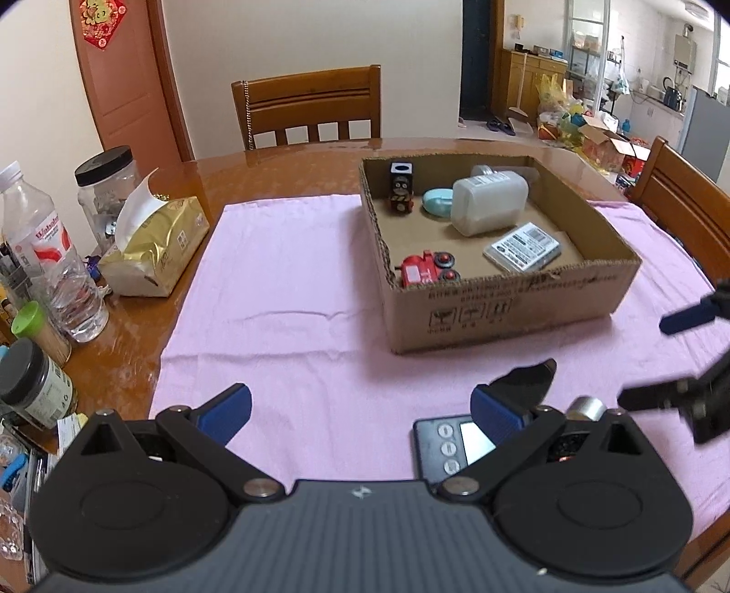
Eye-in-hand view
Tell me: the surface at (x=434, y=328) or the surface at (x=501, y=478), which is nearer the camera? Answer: surface at (x=501, y=478)
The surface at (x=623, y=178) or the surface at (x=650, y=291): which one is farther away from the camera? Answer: surface at (x=623, y=178)
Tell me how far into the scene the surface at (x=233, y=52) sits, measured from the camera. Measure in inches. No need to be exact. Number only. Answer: 59
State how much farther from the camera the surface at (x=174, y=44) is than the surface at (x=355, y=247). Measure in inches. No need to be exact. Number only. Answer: 39
